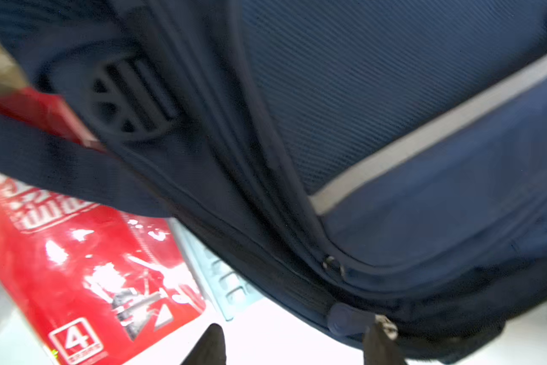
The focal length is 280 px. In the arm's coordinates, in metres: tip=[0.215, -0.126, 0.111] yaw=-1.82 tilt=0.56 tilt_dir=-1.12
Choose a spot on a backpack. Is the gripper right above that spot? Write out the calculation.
Backpack: at (358, 95)
Where the gripper would land: (253, 277)
Gap right in the image ≈ 0.048 m
Gap up in the image ≈ 0.082 m
Image right, in the arm's axes = (cos(yaw), sin(yaw)) = (cos(-1.82), sin(-1.82)) = (-0.247, -0.969)
Image up, in the arm's axes = (-sin(yaw), cos(yaw)) = (0.969, -0.247)
Move = gap right × image right + gap up × image up = 0.048 × (-0.247, -0.969) + 0.082 × (0.969, -0.247) = (0.068, -0.067) m
Goal = tip + move = (0.215, -0.126) + (0.068, -0.067) = (0.283, -0.193) m
Distance to move = √(0.068² + (-0.067)²) = 0.095 m
Lined up (within 0.02 m)? 0.095 ≥ 0.02, so no
